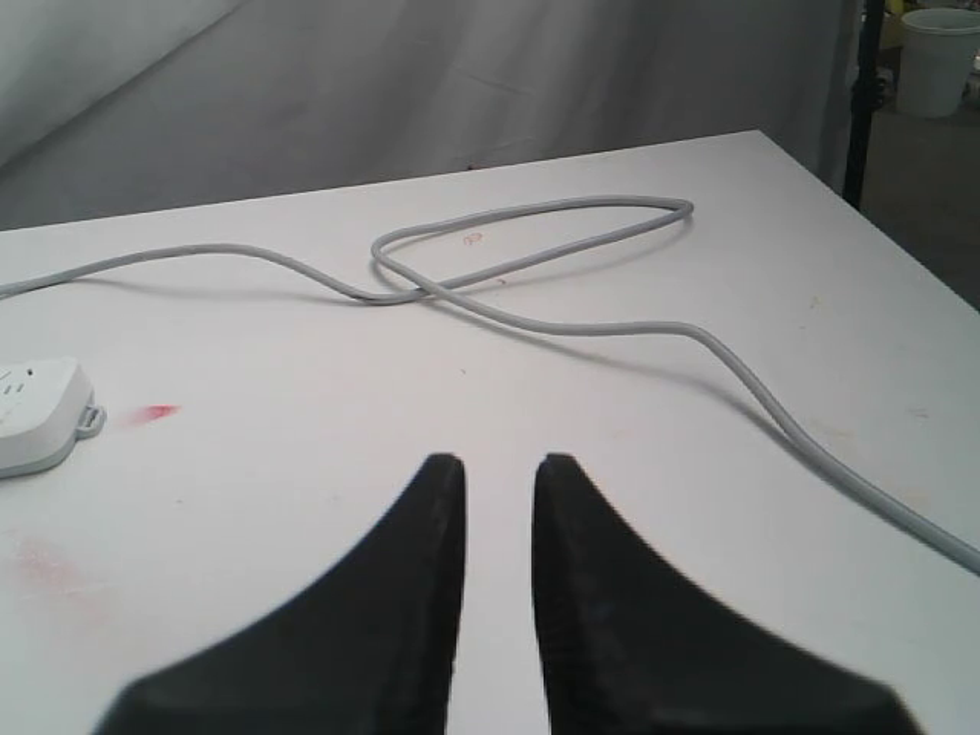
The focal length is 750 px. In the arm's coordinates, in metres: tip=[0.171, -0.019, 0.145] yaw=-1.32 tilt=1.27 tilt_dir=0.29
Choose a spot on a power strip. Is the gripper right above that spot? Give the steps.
Power strip: at (39, 411)
Going straight down, the gripper lands: below the picture
Error right in the picture ≈ -0.245 m
Error up in the picture ≈ 0.208 m
Picture right, in the arm's axes = (cos(yaw), sin(yaw)) = (cos(-1.32), sin(-1.32)) = (0.248, -0.969)
Picture up, in the arm's axes = (-sin(yaw), cos(yaw)) = (0.969, 0.248)
Move = error right × picture right + error up × picture up = -0.245 × (0.248, -0.969) + 0.208 × (0.969, 0.248) = (0.141, 0.289) m
Goal = tip + move = (0.171, -0.019) + (0.141, 0.289) = (0.312, 0.270) m
Distance to move = √(0.141² + 0.289²) = 0.322 m
Lined up (within 0.02 m)? 0.322 ≥ 0.02, so no
